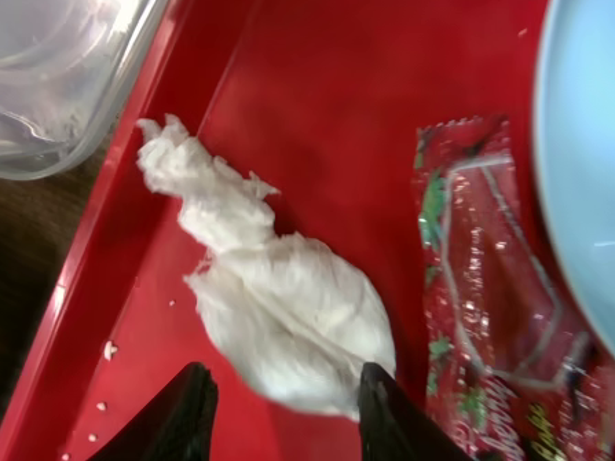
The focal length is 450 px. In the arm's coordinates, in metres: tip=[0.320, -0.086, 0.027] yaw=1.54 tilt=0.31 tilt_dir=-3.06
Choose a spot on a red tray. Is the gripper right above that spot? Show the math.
Red tray: pixel (303, 68)
Going straight down, the gripper lands at: (285, 362)
Error right in the image ≈ 0.004 m
Error up in the image ≈ 0.072 m
Image right, in the arm's axes = (cos(yaw), sin(yaw)) = (cos(1.54), sin(1.54)) = (0.031, 1.000)
Image up, in the arm's axes = (-sin(yaw), cos(yaw)) = (-1.000, 0.031)
Move = error right × image right + error up × image up = 0.004 × (0.031, 1.000) + 0.072 × (-1.000, 0.031) = (-0.072, 0.006) m
New position = tip + move = (0.320, -0.086) + (-0.072, 0.006) = (0.248, -0.080) m
Length of the move = √((-0.072)² + 0.006²) = 0.072 m
Lined up (within 0.02 m)? 0.072 ≥ 0.02, so no
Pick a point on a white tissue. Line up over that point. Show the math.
White tissue: pixel (290, 308)
Going straight down, the gripper lands at: (285, 362)
Error right in the image ≈ 0.002 m
Error up in the image ≈ 0.012 m
Image right, in the arm's axes = (cos(yaw), sin(yaw)) = (cos(1.54), sin(1.54)) = (0.031, 1.000)
Image up, in the arm's axes = (-sin(yaw), cos(yaw)) = (-1.000, 0.031)
Move = error right × image right + error up × image up = 0.002 × (0.031, 1.000) + 0.012 × (-1.000, 0.031) = (-0.012, 0.002) m
New position = tip + move = (0.320, -0.086) + (-0.012, 0.002) = (0.308, -0.084) m
Length of the move = √((-0.012)² + 0.002²) = 0.012 m
Lined up before moving (within 0.02 m)? 0.012 < 0.02, so yes
